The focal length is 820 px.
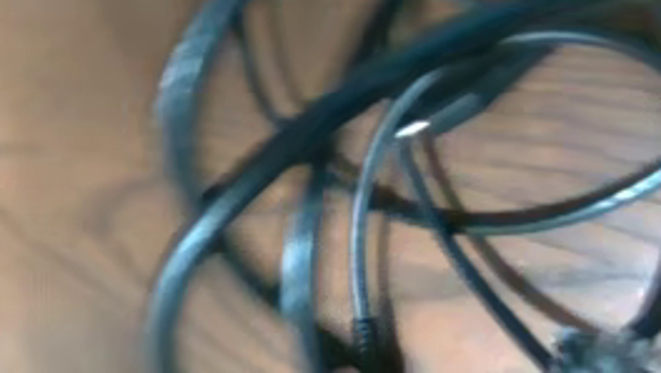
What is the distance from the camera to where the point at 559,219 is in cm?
24.6

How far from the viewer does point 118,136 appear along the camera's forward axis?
1.382 ft

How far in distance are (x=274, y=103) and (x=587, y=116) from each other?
0.440 feet

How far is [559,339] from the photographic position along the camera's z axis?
0.825 feet

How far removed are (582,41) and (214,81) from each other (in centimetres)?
17.6

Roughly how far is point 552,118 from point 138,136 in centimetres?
23.1

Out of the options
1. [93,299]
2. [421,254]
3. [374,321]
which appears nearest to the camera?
[421,254]

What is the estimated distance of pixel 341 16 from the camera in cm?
29.9

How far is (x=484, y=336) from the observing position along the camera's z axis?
0.897ft

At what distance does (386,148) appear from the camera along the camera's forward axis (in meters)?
0.29

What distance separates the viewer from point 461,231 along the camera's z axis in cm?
27.2

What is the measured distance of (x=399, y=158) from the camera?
0.941ft

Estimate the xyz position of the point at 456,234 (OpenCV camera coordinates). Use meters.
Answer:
(0.040, 0.015, 0.272)

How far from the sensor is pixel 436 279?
0.28m

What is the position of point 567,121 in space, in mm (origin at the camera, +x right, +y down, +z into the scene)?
(67, -19, 242)

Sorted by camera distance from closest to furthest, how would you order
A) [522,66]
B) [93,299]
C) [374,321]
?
[522,66] < [374,321] < [93,299]

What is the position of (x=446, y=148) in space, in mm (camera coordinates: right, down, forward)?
(37, -13, 274)

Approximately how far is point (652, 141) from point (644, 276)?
0.04 metres

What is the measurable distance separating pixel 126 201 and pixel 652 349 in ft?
0.90

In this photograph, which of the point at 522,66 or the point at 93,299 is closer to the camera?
the point at 522,66

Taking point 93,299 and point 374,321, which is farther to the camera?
point 93,299

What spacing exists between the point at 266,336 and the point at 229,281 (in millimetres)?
33
